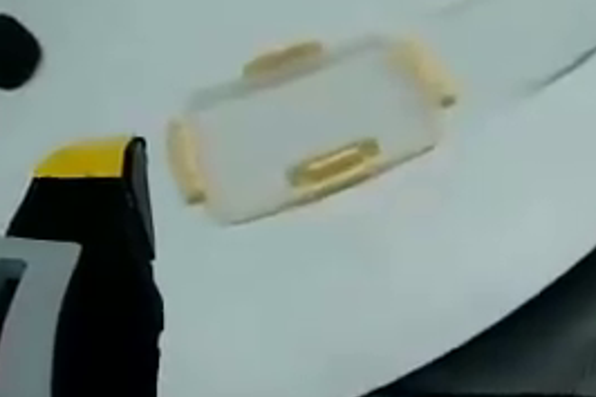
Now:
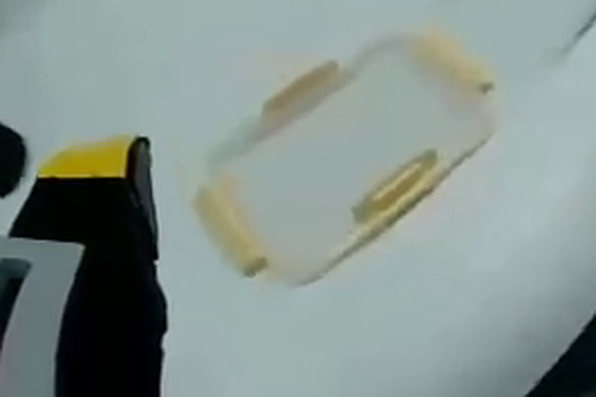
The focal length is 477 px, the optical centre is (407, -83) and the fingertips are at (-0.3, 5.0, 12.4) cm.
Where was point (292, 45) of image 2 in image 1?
[289, 22]
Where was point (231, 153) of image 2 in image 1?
[209, 101]
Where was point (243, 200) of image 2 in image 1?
[203, 143]
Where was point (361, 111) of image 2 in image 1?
[328, 94]
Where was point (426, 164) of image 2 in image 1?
[365, 152]
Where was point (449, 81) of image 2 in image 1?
[414, 88]
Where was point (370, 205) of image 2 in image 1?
[305, 172]
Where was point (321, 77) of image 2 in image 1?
[302, 54]
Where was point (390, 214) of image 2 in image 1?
[326, 186]
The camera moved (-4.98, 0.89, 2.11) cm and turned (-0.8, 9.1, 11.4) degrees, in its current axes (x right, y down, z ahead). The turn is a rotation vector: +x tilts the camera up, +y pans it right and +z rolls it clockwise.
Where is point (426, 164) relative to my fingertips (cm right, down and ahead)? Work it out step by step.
Same point in image 1: (365, 152)
Lens distortion: large, but it mostly cancels out here
With the camera's turn undone = (365, 152) rotated by (0.8, -9.1, -11.4) degrees = (336, 159)
Parallax in x = 336 - 426 = -90 px
Pixels from centre = 336 - 407 = -71 px
Depth = (focal length * move right - pixels from centre * move ahead) / parallax = (477 * (-4.98) - (-71) * 2.11) / (-90) = (-2375.46 - (-149.81)) / (-90) = -2225.65 / (-90) = 24.7 cm
Right of the camera ~ 1.1 cm
Down from the camera ~ 14.1 cm
Offset = (right, down, depth) - fingertips = (1.1, 14.1, 24.7) - (-0.3, 5.0, 12.4) = (1.4, 9.1, 12.3) cm
Between the fingers? no
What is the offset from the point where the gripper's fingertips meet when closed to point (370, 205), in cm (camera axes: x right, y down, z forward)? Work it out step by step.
Same point in image 1: (305, 172)
Lens distortion: large, but it mostly cancels out here
With the camera's turn undone = (305, 172) rotated by (0.8, -9.1, -11.4) degrees = (279, 196)
Parallax in x = 279 - 370 = -91 px
Pixels from centre = 279 - 407 = -128 px
Depth = (focal length * move right - pixels from centre * move ahead) / parallax = (477 * (-4.98) - (-128) * 2.11) / (-91) = (-2375.46 - (-270.08)) / (-91) = -2105.38 / (-91) = 23.1 cm
Right of the camera ~ -2.1 cm
Down from the camera ~ 16.0 cm
Offset = (right, down, depth) - fingertips = (-2.1, 16.0, 23.1) - (-0.3, 5.0, 12.4) = (-1.8, 11.0, 10.7) cm
Between the fingers? no
